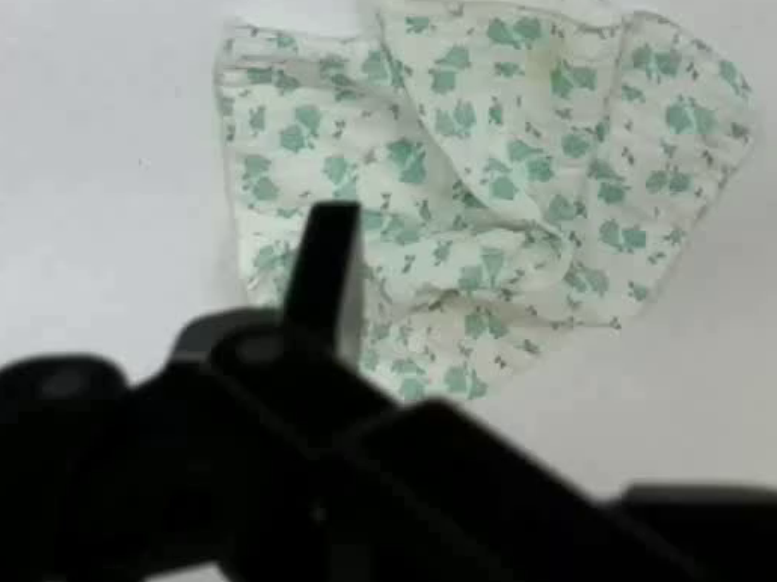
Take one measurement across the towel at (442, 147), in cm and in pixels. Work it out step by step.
Physical size ≈ 26.3 cm
Opposite edges: (246, 19), (659, 289)
Size in the image = √((659 - 246)² + (289 - 19)²) = 493 px
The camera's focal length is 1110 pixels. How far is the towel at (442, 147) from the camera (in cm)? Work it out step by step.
Depth = focal length × physical size / size in the image = 1110 × 26.3 / 493 = 59.2 cm
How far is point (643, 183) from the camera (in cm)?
57.6
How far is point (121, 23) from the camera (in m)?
0.505
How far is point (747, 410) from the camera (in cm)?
66.4
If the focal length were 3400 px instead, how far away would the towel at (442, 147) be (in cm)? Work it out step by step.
Depth = focal length × physical size / size in the image = 3400 × 26.3 / 493 = 181.4 cm
